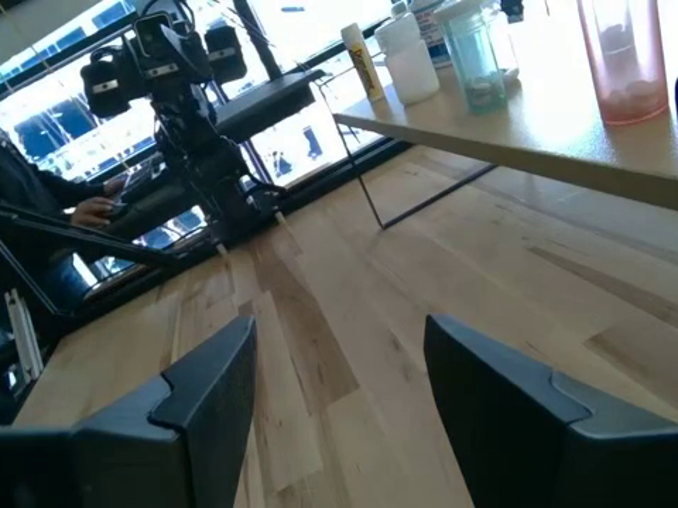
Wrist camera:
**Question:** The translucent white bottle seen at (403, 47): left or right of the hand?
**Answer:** right

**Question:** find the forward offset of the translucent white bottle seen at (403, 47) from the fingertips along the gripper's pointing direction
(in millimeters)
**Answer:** 276

